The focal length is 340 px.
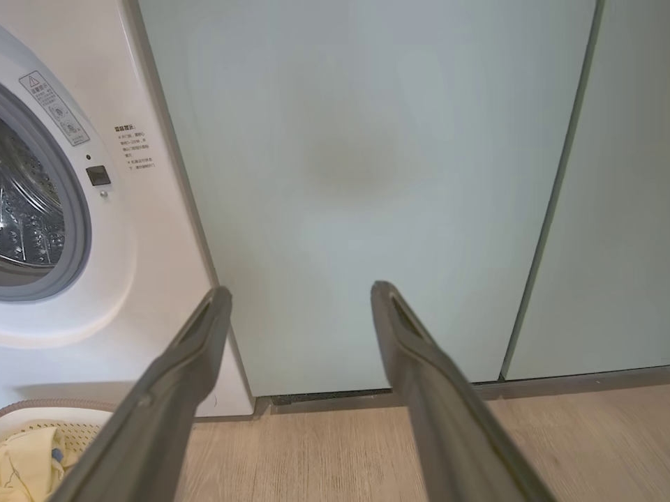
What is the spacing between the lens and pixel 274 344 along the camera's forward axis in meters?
0.50

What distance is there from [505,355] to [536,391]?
6.76 inches

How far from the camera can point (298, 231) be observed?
406 mm

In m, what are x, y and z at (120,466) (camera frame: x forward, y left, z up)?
(0.053, 0.036, -0.036)

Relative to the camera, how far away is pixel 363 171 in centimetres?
37.5

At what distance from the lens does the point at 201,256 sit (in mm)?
412

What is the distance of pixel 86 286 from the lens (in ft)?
1.46

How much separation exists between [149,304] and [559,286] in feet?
1.82

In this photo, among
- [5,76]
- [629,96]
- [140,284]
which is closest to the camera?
[5,76]

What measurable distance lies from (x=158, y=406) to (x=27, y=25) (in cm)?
39.5

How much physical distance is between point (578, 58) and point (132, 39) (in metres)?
0.42

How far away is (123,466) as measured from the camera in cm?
5.3

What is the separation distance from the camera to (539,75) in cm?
34.2

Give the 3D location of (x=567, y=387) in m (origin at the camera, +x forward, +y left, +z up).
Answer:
(0.648, -0.419, -0.248)

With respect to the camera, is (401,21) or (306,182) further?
(306,182)

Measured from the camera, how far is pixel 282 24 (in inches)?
11.72

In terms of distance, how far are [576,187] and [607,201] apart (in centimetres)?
4.8

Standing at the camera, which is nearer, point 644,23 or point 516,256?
point 644,23

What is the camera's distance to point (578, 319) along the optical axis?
0.52 metres

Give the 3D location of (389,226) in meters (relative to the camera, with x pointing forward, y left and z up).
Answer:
(0.413, -0.063, 0.029)

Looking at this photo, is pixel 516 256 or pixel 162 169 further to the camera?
pixel 516 256

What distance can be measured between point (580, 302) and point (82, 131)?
668mm

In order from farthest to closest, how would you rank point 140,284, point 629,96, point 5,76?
point 140,284 > point 629,96 > point 5,76
